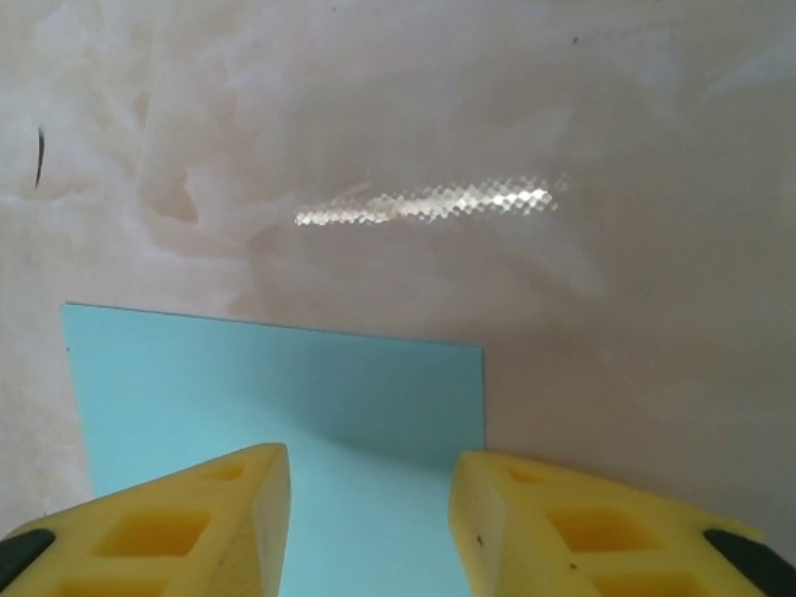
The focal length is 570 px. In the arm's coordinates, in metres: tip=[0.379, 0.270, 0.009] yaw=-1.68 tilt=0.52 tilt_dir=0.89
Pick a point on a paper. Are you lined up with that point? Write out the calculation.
Paper: at (375, 416)
Spot straight below the gripper: (391, 459)
Offset right in the picture ≈ -0.003 m
Offset up in the picture ≈ 0.007 m
Picture right, in the arm's axes = (cos(yaw), sin(yaw)) = (cos(-1.68), sin(-1.68)) = (-0.109, -0.994)
Picture up, in the arm's axes = (-sin(yaw), cos(yaw)) = (0.994, -0.109)
Move = offset right × picture right + offset up × picture up = -0.003 × (-0.109, -0.994) + 0.007 × (0.994, -0.109) = (0.007, 0.002) m
Goal = tip + move = (0.379, 0.270) + (0.007, 0.002) = (0.386, 0.272) m
Distance to move = √(0.007² + 0.002²) = 0.007 m
Lined up (within 0.02 m)? 0.007 < 0.02, so yes
